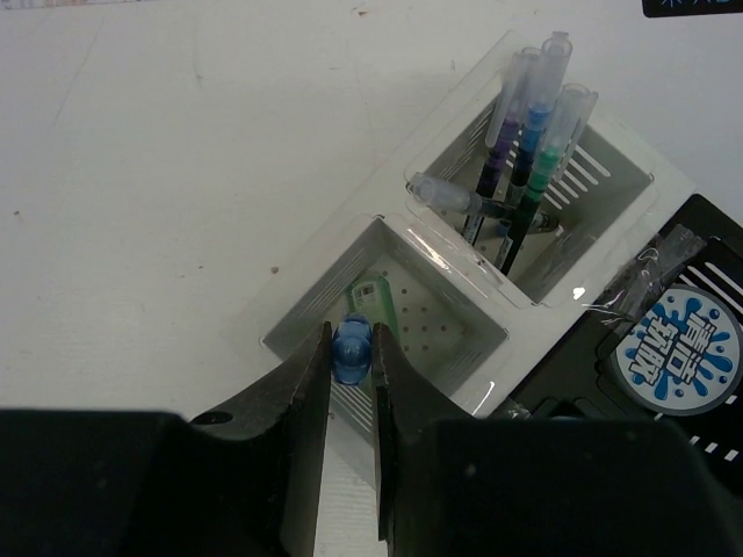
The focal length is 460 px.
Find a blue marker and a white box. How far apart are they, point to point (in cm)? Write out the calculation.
Blue marker: at (353, 351), depth ≈ 14.0 cm
White box: at (289, 318), depth ≈ 20.1 cm
Offset in the image plane ≈ 3.1 cm
Depth offset = 20.1 − 14.0 = 6.1 cm
Straight-line distance = √(offset in the image plane² + depth offset²) = √(3.1² + 6.1²) = 6.8 cm
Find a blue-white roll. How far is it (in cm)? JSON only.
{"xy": [678, 348], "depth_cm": 21.8}
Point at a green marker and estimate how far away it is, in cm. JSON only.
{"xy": [542, 172], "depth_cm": 21.2}
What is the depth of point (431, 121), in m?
0.199
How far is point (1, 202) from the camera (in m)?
0.346
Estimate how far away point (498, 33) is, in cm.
33.6
